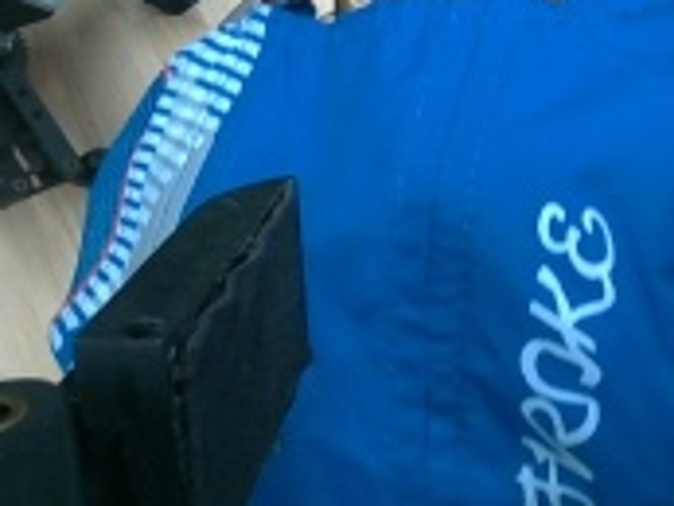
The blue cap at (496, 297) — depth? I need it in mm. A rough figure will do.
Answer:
119
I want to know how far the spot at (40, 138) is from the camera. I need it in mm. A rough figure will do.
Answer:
359
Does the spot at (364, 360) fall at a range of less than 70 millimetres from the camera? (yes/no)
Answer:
No
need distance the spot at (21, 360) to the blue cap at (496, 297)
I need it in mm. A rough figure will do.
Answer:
309
